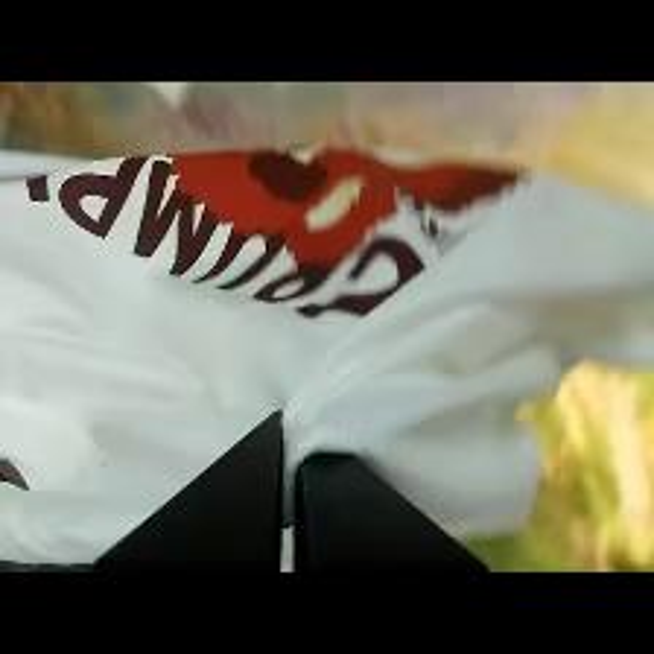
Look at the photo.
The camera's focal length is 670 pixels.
Q: Please report the distance between the lens and the spot at pixel <144, 129>.
A: The spot at pixel <144, 129> sits about 63.5cm away.
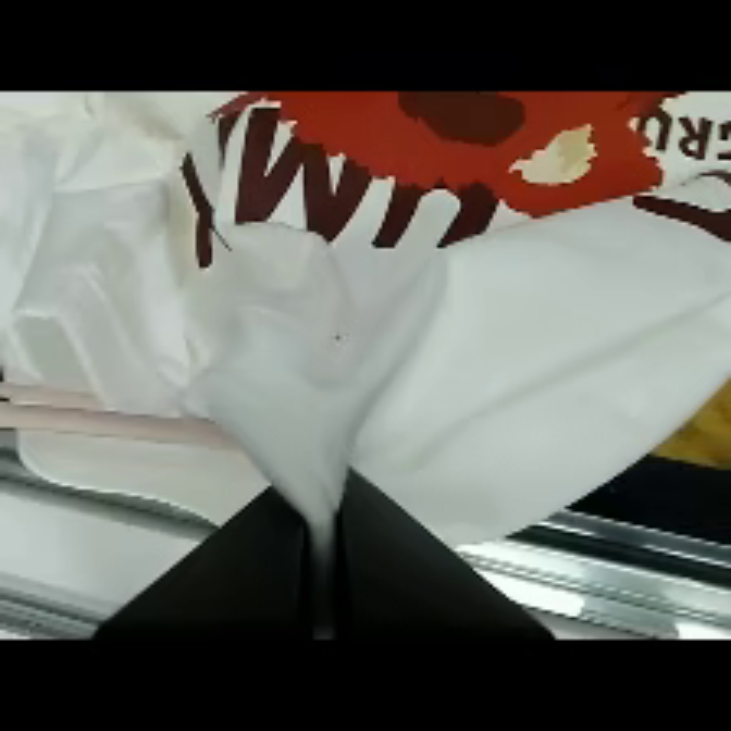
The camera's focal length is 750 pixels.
Q: Please report the distance between the lens and the spot at pixel <155, 611>.
A: The spot at pixel <155, 611> sits about 14.5cm away.
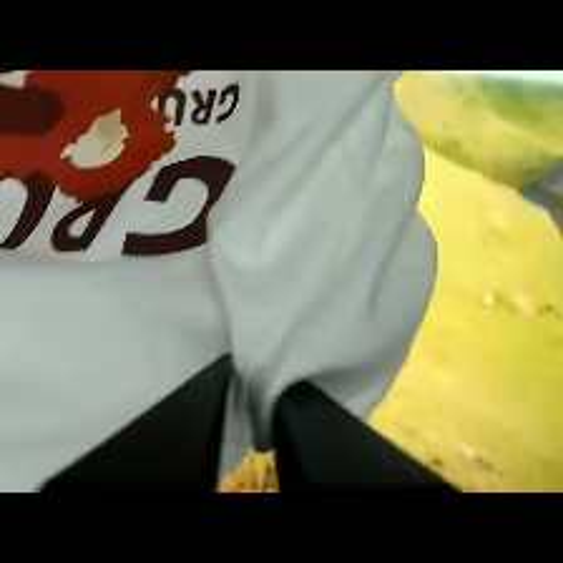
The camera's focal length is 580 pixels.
Q: Please report the distance between the lens and the spot at pixel <466, 222>.
A: The spot at pixel <466, 222> sits about 31.5cm away.
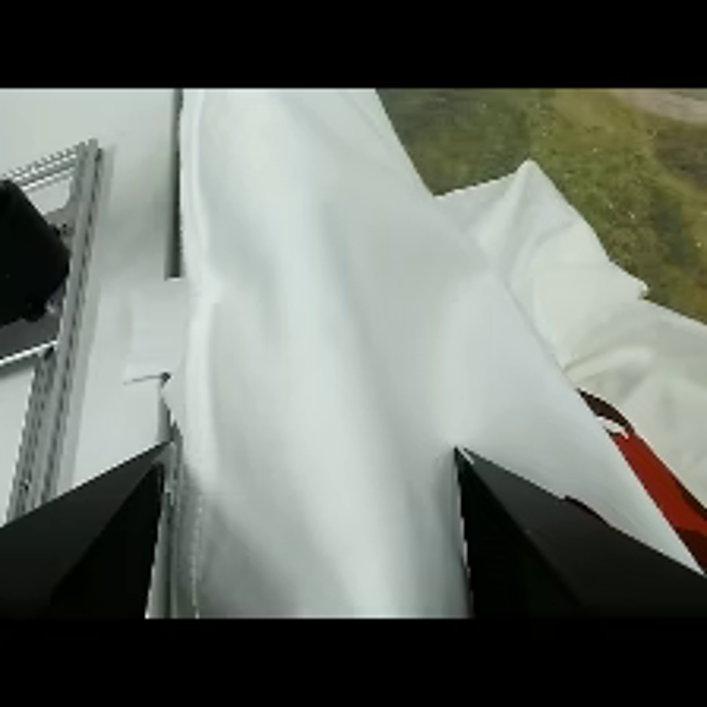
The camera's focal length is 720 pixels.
Q: Please report the distance between the lens and the spot at pixel <39, 238>.
A: The spot at pixel <39, 238> sits about 60.6cm away.
